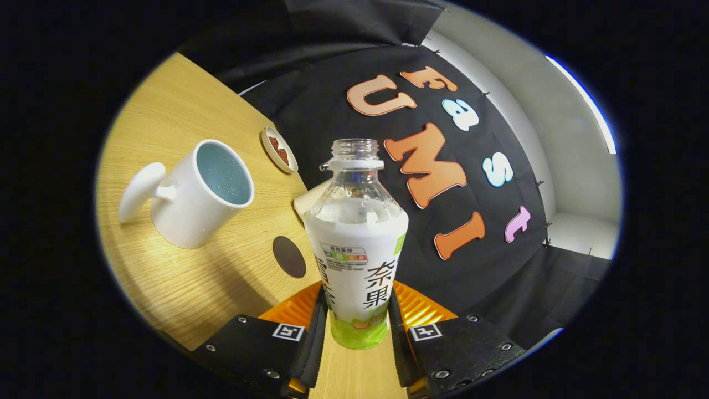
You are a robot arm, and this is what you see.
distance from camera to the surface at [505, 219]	29 in.
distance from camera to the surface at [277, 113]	29 in.
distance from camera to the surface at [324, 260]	4 in.
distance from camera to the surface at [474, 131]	29 in.
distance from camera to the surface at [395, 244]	3 in.
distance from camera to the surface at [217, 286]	5 in.
